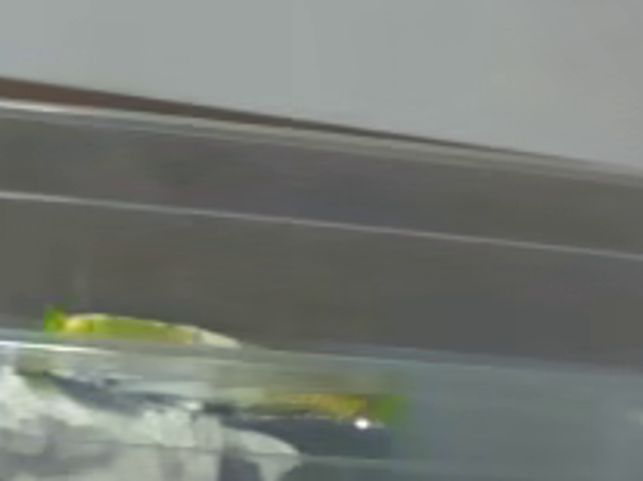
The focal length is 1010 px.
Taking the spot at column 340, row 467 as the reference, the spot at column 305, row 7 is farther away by 12.5 inches.
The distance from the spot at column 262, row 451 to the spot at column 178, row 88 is 14.9 inches.
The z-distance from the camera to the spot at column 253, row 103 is 24.3 inches.
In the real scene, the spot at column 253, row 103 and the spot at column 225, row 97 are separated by 0.7 inches, point to point.
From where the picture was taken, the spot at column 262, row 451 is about 10.5 inches away.
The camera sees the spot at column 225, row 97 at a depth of 24.2 inches.
